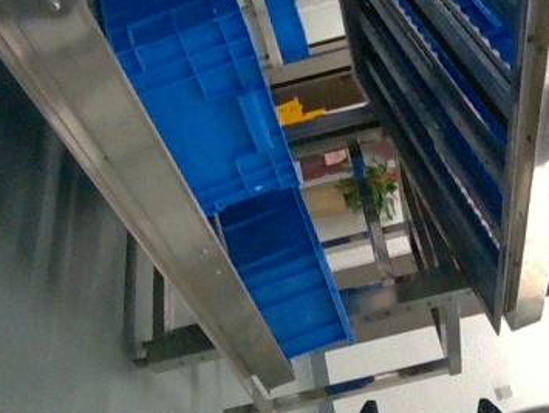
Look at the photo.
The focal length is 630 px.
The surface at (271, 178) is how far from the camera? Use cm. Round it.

94 cm

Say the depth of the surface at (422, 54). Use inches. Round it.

52 in

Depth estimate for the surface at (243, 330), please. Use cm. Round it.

110 cm

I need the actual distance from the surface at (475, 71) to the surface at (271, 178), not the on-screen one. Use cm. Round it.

41 cm

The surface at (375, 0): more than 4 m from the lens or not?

no

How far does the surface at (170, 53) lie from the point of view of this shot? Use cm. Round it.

77 cm

